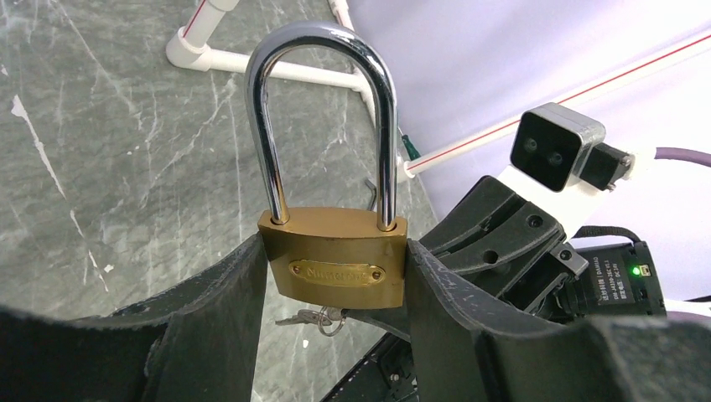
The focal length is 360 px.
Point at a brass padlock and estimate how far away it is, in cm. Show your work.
Location: (334, 247)
Edge pixels: (261, 172), (395, 160)
Size in pixels = √((395 − 261)² + (172 − 160)²) = 135 px
Physical size ≈ 4.6 cm
Distance = focal length × physical size ÷ size in pixels = 360 × 4.6 ÷ 135 = 12.3 cm
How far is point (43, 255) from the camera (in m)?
0.31
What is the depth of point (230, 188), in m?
0.45
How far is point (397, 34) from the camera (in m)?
0.78
